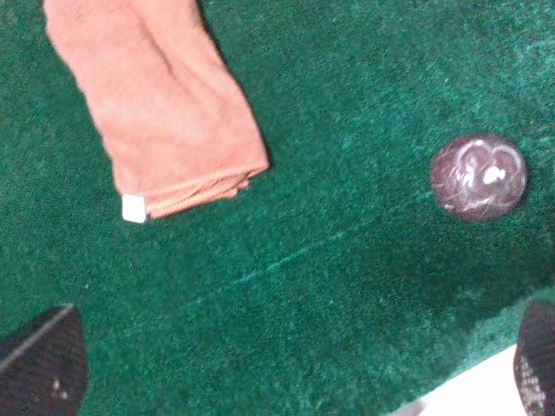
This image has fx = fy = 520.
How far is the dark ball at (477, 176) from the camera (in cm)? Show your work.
True size ≈ 5.8 cm
Opposite edges: (474, 136), (482, 220)
Apparent size = sqrt((482 - 474)^2 + (220 - 136)^2) = 84 px
Depth = focal length * true size / apparent size = 520 * 5.8 / 84 = 35.9 cm
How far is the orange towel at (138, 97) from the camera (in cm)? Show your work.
True size ≈ 10.0 cm
Opposite edges: (92, 117), (223, 63)
Apparent size = sqrt((223 - 92)^2 + (117 - 63)^2) = 142 px
Depth = focal length * true size / apparent size = 520 * 10.0 / 142 = 36.6 cm
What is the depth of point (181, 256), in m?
0.39
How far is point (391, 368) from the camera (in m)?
0.39
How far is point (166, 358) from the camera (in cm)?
38.6
